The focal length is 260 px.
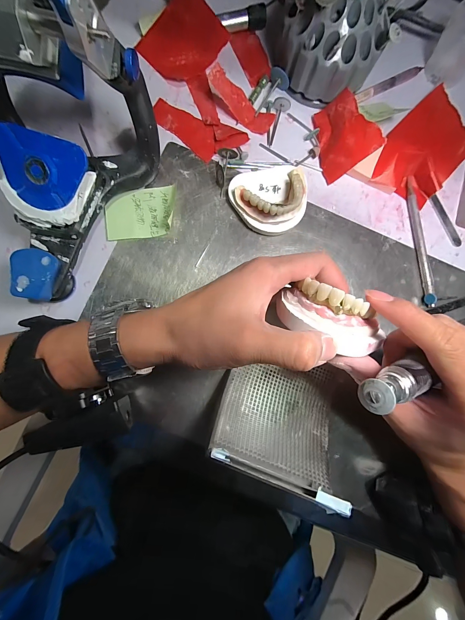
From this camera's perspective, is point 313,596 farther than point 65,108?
Yes

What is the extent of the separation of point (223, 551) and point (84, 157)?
0.473 m

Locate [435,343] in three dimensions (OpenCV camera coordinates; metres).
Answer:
(0.107, 0.018, 0.135)

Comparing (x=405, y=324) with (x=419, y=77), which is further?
(x=419, y=77)

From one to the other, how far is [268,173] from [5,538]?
0.623 metres

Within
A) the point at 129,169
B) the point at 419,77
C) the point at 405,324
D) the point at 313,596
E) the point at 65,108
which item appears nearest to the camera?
the point at 405,324

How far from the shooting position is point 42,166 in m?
0.187

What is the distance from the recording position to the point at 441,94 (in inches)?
11.50

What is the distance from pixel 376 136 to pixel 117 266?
0.272m

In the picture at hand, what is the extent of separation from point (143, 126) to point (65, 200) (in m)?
0.091

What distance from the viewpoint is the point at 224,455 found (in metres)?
0.166

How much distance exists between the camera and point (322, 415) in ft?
0.756

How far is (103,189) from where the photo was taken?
22.9 cm

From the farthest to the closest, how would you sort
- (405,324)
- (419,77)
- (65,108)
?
(419,77), (65,108), (405,324)

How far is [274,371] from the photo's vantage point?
23.8 centimetres

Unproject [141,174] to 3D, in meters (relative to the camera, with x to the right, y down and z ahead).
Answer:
(-0.086, -0.127, 0.240)

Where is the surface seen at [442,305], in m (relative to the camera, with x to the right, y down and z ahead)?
(0.214, -0.005, 0.263)

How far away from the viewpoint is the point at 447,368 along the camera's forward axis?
13.5cm

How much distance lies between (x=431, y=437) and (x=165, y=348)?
0.173 meters

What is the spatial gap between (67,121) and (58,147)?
4.32 inches

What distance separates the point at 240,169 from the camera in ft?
0.871

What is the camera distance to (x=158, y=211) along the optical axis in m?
0.254

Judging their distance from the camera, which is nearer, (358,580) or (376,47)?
(376,47)
